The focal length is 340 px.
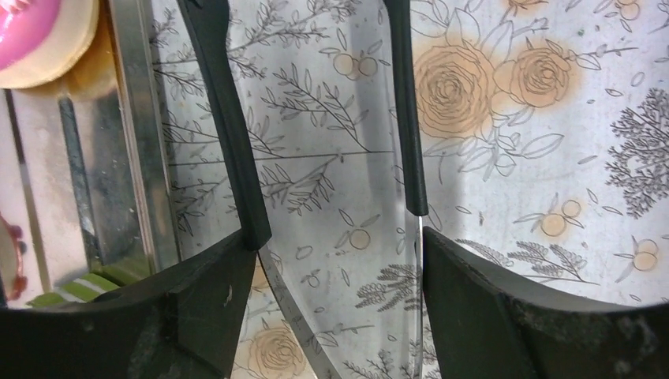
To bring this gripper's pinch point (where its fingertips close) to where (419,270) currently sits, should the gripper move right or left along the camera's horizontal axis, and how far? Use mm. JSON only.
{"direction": "right", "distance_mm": 38}

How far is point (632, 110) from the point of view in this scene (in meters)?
0.153

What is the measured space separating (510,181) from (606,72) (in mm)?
65

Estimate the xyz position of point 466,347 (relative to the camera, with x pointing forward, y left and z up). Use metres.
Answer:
(0.093, -0.035, -0.042)

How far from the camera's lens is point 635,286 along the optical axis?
15.8 cm

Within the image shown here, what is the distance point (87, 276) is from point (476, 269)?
6.05 inches

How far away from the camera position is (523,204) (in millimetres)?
154

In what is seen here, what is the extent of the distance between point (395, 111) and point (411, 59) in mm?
23

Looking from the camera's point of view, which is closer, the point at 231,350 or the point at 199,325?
the point at 199,325

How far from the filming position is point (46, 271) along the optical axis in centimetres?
15.0

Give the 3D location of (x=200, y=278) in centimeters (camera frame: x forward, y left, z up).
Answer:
(9.1, 3.7, -2.3)

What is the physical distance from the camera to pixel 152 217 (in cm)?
14.1

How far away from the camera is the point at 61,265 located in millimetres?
150

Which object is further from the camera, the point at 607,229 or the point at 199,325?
the point at 607,229

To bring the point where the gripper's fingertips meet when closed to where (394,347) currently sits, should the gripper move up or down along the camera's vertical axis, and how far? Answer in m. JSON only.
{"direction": "down", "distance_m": 0.053}

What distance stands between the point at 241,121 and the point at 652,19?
187 millimetres

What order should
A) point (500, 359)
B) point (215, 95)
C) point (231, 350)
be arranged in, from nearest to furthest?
point (500, 359) < point (231, 350) < point (215, 95)

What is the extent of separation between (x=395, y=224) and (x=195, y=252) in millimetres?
90

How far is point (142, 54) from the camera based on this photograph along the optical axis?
13.6cm

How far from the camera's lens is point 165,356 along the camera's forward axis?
7.3 centimetres

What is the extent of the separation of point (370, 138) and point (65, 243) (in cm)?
14.2

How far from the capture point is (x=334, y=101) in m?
0.149

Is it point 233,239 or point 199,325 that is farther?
point 233,239

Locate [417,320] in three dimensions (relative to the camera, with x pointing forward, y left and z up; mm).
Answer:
(156, -37, -58)

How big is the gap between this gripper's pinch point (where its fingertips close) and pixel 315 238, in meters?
0.010

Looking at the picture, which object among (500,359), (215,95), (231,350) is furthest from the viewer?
(215,95)

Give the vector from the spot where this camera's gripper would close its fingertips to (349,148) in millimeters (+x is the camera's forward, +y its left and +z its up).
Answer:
(1, -6, 38)
